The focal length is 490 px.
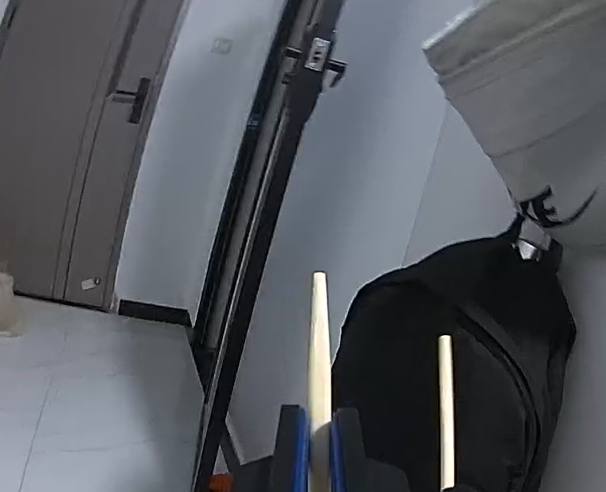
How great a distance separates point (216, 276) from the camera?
2.082 metres

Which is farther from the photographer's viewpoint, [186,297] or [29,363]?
[186,297]

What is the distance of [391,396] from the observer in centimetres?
38.4

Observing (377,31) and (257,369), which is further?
(257,369)

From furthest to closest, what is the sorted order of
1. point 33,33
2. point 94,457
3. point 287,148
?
point 33,33
point 94,457
point 287,148

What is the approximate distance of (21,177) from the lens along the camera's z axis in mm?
2003

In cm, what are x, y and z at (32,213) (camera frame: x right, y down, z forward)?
(-126.3, -18.1, 204.8)

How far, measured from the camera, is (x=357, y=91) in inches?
39.83

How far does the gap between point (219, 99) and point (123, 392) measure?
4.560ft

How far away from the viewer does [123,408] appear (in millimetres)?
1381

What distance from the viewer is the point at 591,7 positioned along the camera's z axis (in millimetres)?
217

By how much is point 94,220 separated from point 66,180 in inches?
9.21

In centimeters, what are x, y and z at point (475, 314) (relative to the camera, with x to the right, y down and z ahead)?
(13.2, 5.0, 35.6)

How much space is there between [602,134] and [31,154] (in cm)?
228.4

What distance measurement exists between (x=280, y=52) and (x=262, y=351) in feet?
4.543

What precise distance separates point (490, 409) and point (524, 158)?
17.3cm

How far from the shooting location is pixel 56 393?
1332mm

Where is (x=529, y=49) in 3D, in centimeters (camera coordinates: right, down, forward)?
(13.2, -12.0, 25.3)

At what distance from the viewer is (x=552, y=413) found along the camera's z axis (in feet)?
1.098

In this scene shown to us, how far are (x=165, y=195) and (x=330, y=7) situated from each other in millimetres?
1571

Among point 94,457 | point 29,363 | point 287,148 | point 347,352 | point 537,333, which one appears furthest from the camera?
point 29,363

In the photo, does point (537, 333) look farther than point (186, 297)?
No

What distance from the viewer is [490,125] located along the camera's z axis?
0.299 meters
